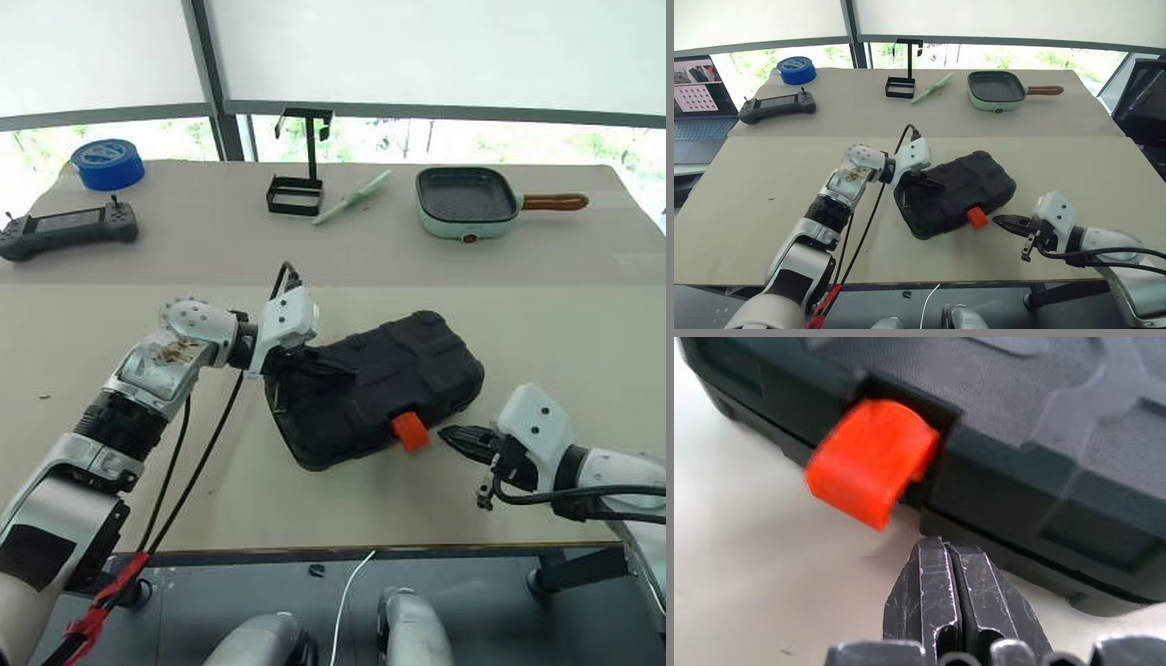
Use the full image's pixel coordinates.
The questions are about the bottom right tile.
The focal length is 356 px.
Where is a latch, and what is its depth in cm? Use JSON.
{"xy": [872, 460], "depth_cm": 9.7}
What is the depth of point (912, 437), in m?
0.10
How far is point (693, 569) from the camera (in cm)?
13.6
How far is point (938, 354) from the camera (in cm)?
11.1
